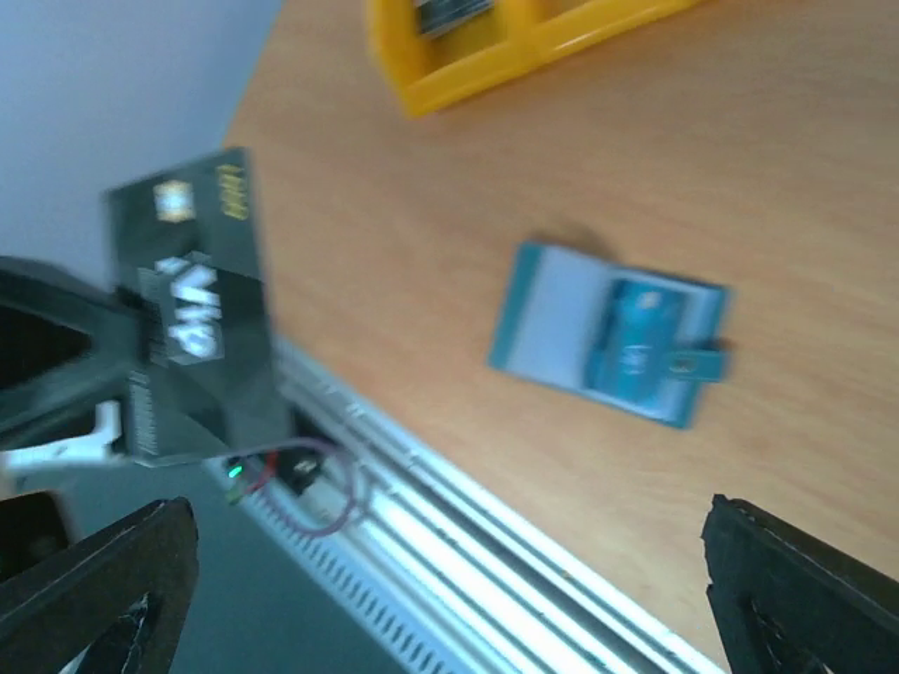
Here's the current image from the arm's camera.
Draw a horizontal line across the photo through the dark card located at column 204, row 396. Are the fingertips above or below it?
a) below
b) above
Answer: a)
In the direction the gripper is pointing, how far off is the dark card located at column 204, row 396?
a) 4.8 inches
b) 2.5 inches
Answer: b)
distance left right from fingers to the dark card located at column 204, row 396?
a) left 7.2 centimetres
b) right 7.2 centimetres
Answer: a)
